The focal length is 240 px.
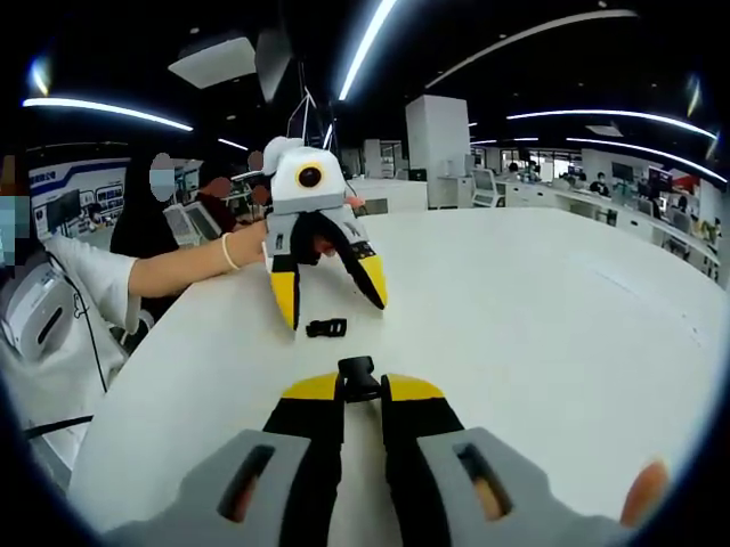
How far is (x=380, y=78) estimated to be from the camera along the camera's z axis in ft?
11.034

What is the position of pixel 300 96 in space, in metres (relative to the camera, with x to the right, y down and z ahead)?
(-0.286, -0.799, 0.838)

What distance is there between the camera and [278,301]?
175mm

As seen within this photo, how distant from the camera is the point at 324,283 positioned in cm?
26.2

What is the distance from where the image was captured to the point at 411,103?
4230 mm

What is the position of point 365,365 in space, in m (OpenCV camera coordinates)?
(0.001, 0.050, 0.122)

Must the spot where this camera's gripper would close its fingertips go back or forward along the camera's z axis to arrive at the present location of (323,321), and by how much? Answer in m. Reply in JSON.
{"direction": "forward", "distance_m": 0.056}

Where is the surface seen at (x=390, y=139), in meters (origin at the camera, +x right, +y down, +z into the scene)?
(0.665, -3.341, 5.308)

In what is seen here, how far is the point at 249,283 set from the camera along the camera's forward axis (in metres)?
0.276

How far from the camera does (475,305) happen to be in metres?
0.192

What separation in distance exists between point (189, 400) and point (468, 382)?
17.4 cm

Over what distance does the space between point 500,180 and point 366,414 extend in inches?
137.27

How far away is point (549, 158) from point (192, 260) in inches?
247.66

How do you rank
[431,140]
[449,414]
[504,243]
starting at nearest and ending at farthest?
[449,414], [504,243], [431,140]

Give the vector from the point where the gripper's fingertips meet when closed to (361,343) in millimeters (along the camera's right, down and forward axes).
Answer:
(-13, -6, 35)

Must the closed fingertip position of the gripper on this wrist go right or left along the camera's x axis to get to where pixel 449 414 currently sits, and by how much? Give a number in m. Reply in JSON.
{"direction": "right", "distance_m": 0.021}

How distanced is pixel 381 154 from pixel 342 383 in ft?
20.170

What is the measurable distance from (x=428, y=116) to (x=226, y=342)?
5.122m

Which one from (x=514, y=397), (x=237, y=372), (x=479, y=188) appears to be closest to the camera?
(x=514, y=397)

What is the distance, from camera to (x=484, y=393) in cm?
10.9

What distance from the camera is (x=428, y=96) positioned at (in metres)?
3.784

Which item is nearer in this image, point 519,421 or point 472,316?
point 519,421

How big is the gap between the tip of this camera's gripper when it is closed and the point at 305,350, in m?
0.061

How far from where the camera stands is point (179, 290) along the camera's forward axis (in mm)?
289

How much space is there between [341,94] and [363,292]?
5.144m

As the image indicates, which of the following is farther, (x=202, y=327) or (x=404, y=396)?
(x=202, y=327)

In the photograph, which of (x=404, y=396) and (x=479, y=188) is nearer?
(x=404, y=396)
